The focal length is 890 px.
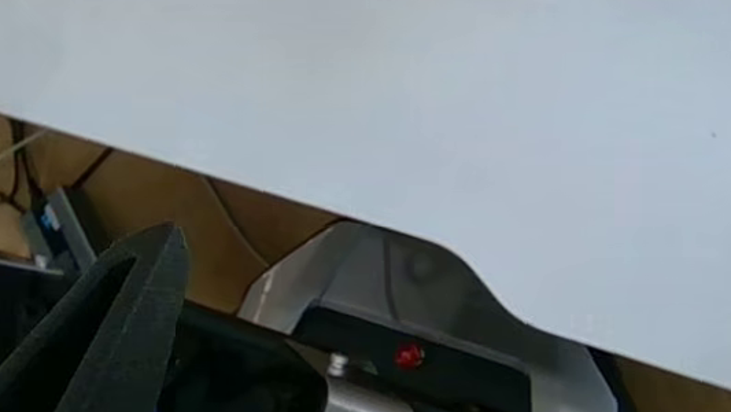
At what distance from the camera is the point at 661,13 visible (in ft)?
1.36

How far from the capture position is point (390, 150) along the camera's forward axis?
0.46 metres

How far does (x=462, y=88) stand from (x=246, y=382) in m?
0.19

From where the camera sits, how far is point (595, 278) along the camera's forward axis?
41.1 cm

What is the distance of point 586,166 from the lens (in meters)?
0.42

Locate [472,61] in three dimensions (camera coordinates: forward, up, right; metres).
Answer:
(0.451, 0.072, 0.055)

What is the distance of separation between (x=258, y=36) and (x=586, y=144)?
0.635 ft

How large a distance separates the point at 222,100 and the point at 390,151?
0.11 m

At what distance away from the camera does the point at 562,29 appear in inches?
17.09

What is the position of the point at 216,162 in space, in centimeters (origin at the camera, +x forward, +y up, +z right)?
(50.4, 2.3, -8.1)

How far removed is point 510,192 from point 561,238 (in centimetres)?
3.4

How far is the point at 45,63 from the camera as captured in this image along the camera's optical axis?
56.2 centimetres

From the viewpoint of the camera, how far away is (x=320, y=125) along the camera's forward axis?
481 millimetres

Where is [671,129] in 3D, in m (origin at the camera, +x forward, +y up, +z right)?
(0.406, 0.035, 0.143)

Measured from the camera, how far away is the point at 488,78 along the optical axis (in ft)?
1.46

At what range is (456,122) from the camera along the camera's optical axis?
17.73 inches
